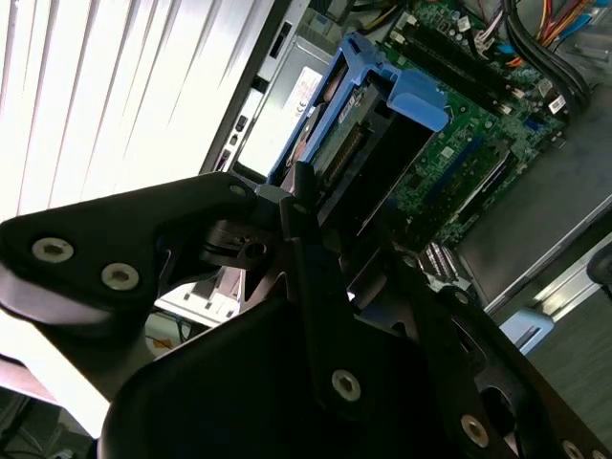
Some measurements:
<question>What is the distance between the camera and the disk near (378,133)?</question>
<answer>12.6 cm</answer>
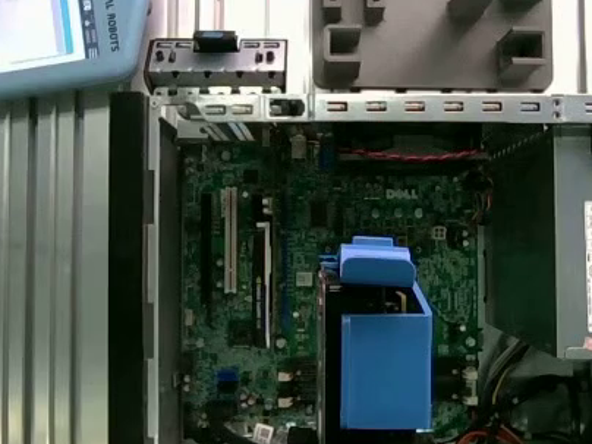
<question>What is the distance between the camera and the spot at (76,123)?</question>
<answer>50.9 cm</answer>
